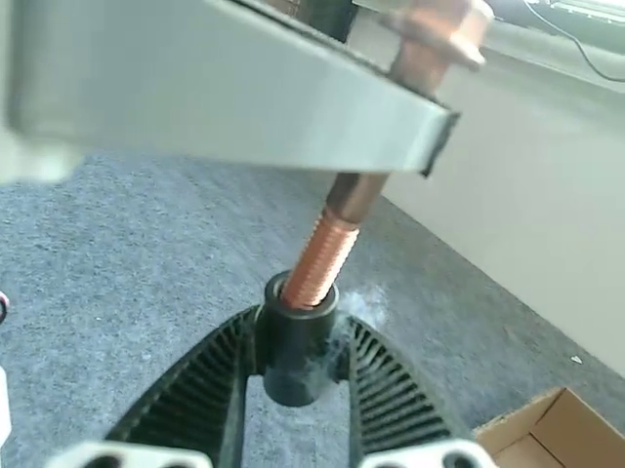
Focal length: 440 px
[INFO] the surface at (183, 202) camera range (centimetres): 50
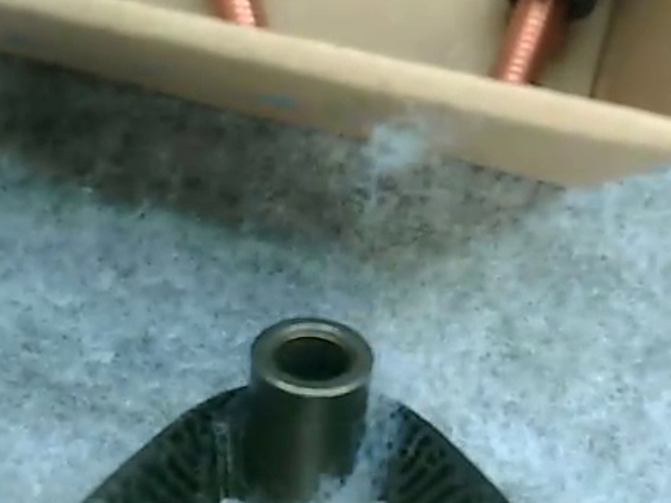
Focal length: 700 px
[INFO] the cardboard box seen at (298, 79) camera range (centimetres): 10
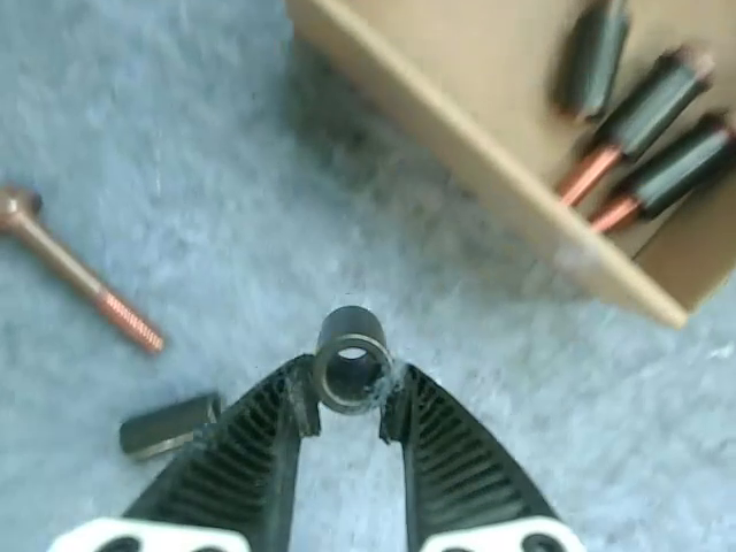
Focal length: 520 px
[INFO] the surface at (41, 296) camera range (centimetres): 19
